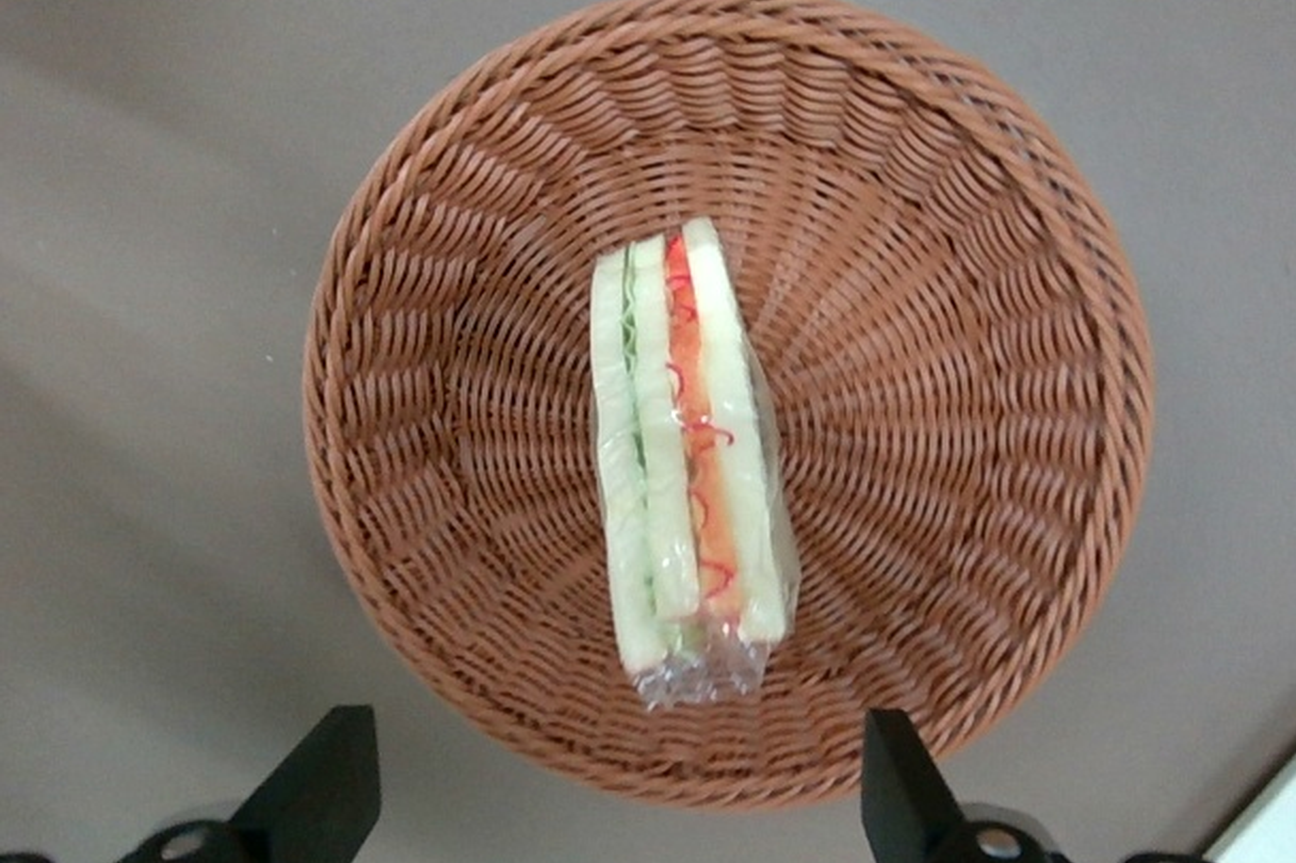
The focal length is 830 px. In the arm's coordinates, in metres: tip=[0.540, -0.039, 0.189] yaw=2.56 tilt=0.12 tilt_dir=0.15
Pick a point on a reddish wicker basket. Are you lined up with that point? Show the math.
Reddish wicker basket: pixel (941, 305)
Where the gripper would land: (662, 593)
Gap right in the picture ≈ 0.092 m
Gap up in the picture ≈ 0.069 m
Picture right, in the arm's axes = (cos(yaw), sin(yaw)) = (cos(2.56), sin(2.56)) = (-0.836, 0.549)
Picture up, in the arm's axes = (-sin(yaw), cos(yaw)) = (-0.549, -0.836)
Move = gap right · picture right + gap up · picture up = 0.092 · (-0.836, 0.549) + 0.069 · (-0.549, -0.836) = (-0.115, -0.007) m
New position = tip + move = (0.540, -0.039) + (-0.115, -0.007) = (0.425, -0.046) m
Length of the move = √((-0.115)² + (-0.007)²) = 0.115 m
Lined up (within 0.02 m)? 0.115 ≥ 0.02, so no
